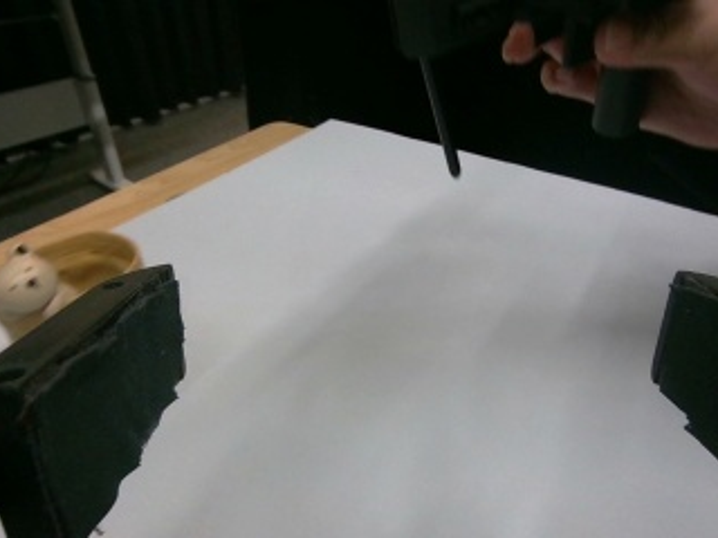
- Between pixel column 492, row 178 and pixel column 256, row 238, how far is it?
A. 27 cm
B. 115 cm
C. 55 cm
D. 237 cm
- A.
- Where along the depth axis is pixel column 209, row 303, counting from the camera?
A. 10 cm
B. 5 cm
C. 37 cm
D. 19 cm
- C.
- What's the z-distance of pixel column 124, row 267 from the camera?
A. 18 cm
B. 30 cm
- B.
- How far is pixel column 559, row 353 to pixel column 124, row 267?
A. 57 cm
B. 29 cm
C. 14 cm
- B.
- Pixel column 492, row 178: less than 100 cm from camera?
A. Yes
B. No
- A.
